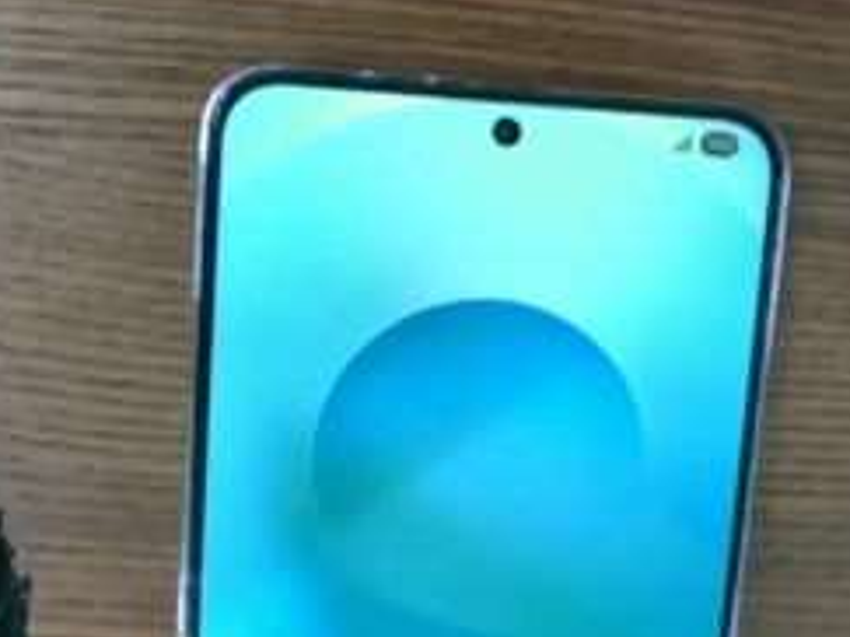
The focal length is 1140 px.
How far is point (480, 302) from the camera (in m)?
0.14
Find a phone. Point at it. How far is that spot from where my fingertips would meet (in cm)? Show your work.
Where the fingertips would meet: at (560, 598), depth ≈ 9.5 cm
Phone: at (487, 250), depth ≈ 13.9 cm
Ahead = object depth - fingertip depth = 13.9 - 9.5 = 4.4 cm
Right of the fingertips ≈ -0.9 cm
Down from the fingertips ≈ -2.7 cm
Total distance = √(ahead² + right² + down²) = √(4.4² + (-0.9)² + (-2.7)²) = 5.2 cm
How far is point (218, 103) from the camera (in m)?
0.14
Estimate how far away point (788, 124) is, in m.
0.15
